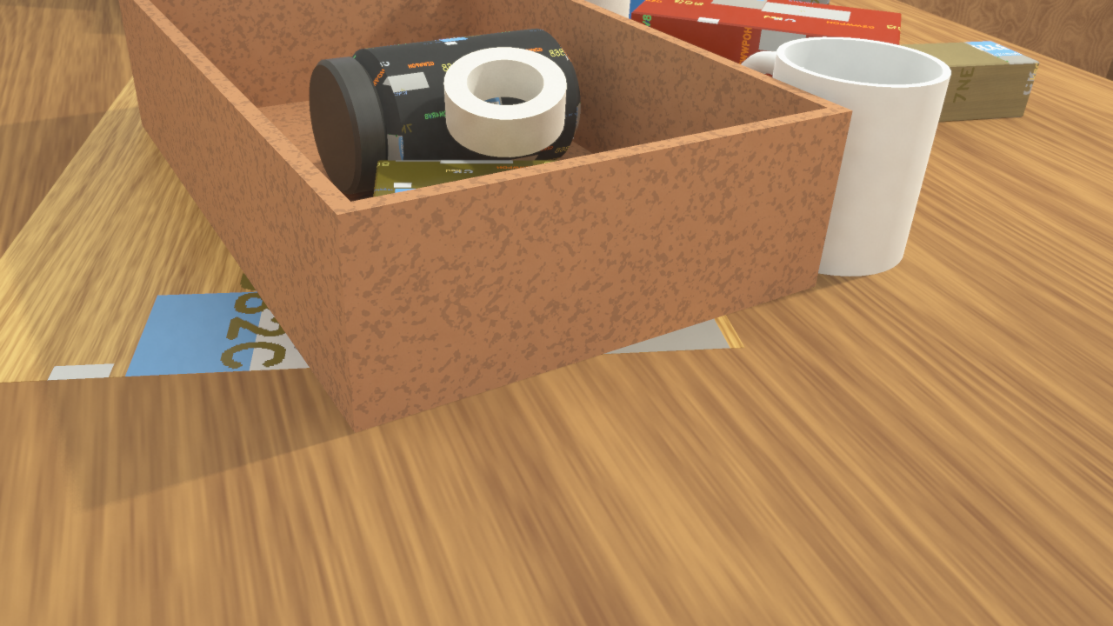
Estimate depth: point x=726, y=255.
Around 35.4 cm.
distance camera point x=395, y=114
Around 40.6 cm.
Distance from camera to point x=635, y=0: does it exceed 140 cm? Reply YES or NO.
NO.
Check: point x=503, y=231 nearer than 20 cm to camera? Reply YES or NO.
NO.
